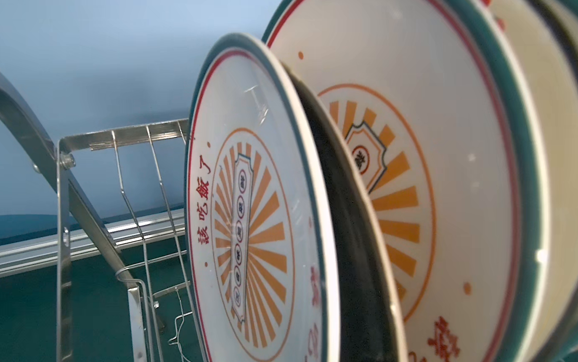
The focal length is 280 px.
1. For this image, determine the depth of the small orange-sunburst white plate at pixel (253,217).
The depth is 13.3 cm.
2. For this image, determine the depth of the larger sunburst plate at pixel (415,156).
The depth is 9.9 cm.
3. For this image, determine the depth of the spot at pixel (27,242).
The depth is 40.2 cm.
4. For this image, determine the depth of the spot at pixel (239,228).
The depth is 15.0 cm.
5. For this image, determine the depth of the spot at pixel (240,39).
The depth is 10.6 cm.
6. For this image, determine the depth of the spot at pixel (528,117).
The depth is 6.4 cm.
